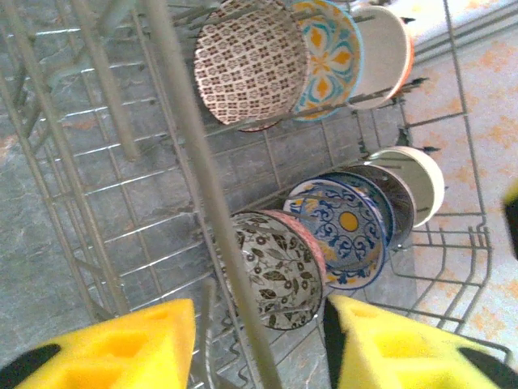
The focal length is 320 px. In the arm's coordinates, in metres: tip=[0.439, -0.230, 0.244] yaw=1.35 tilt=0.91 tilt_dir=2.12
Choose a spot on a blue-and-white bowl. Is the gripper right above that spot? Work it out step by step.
Blue-and-white bowl: at (344, 235)
Going straight down, the gripper lands at: (76, 267)
Offset right in the image ≈ 0.238 m
Offset up in the image ≈ 0.024 m
Image right, in the arm's axes = (cos(yaw), sin(yaw)) = (cos(1.35), sin(1.35)) = (0.219, 0.976)
Image up, in the arm's axes = (-sin(yaw), cos(yaw)) = (-0.976, 0.219)
Move = offset right × image right + offset up × image up = 0.238 × (0.219, 0.976) + 0.024 × (-0.976, 0.219) = (0.029, 0.238) m
Goal = tip + move = (0.439, -0.230) + (0.029, 0.238) = (0.468, 0.008) m
Distance to move = √(0.029² + 0.238²) = 0.240 m
Lined up (within 0.02 m)? 0.240 ≥ 0.02, so no
